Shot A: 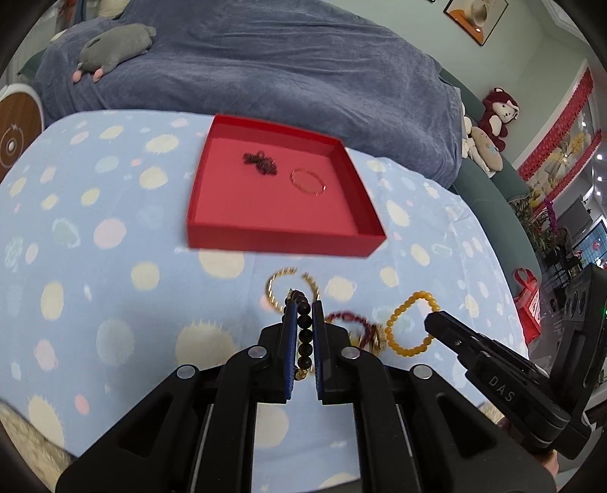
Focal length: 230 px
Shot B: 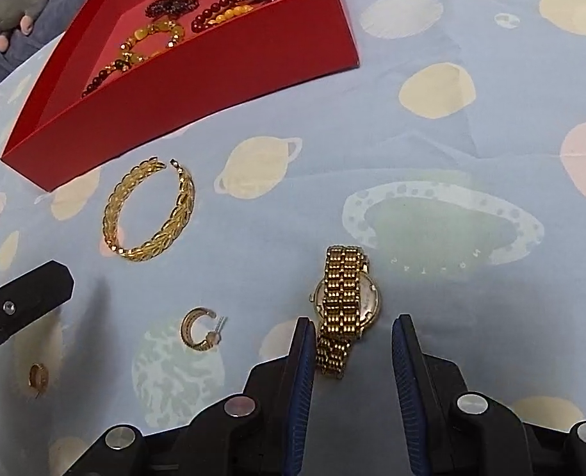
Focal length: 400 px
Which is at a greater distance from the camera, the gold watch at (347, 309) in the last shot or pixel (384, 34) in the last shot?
pixel (384, 34) in the last shot
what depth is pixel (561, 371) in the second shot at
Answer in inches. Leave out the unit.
3.8
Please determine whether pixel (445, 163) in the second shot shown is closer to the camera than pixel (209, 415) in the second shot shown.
No
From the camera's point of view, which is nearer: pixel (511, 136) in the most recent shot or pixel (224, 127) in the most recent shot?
pixel (511, 136) in the most recent shot
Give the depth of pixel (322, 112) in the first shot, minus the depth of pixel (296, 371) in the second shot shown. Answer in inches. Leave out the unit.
27.9
